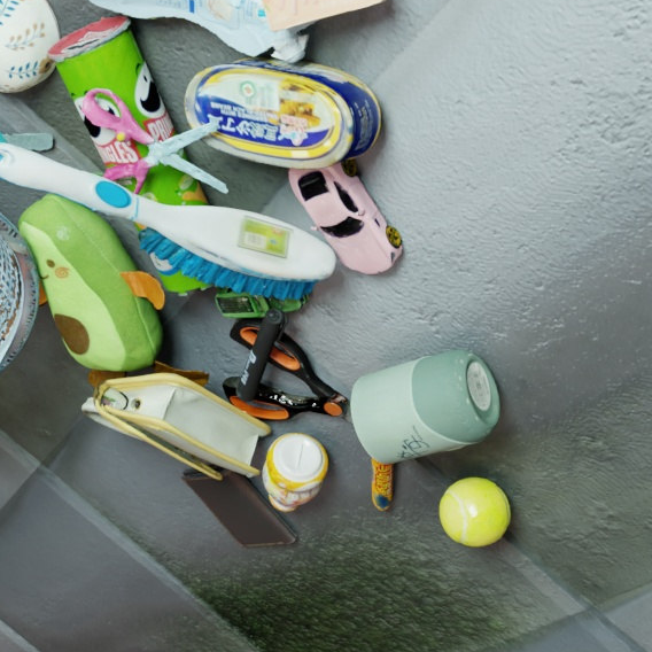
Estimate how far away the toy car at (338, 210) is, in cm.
85.8
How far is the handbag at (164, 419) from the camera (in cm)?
109.0
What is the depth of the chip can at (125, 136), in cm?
89.7
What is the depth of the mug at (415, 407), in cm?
92.0
